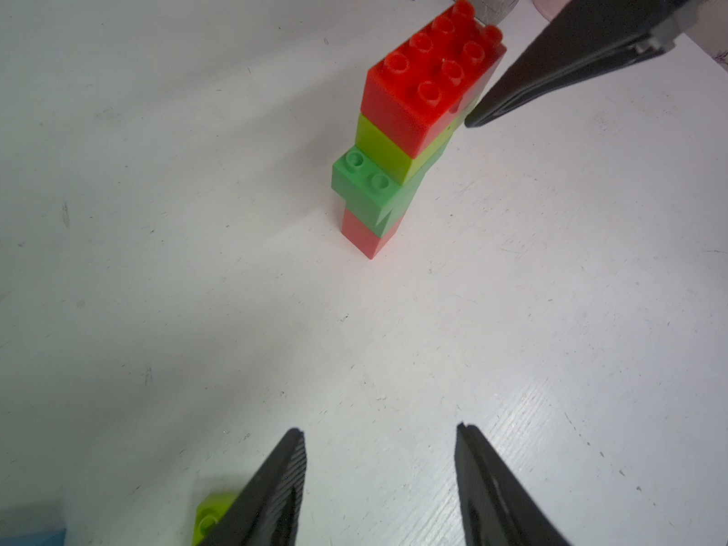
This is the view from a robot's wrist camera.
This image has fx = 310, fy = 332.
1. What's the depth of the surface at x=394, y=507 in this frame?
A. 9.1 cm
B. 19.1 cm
B.
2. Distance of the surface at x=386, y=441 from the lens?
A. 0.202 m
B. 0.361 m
A.
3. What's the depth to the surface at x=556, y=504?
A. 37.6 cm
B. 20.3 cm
B.
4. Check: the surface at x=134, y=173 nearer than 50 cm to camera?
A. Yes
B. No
A.
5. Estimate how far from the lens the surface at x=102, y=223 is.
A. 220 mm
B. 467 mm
A.
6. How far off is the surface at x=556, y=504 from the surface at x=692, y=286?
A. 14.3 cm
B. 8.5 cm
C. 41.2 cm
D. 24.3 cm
D.
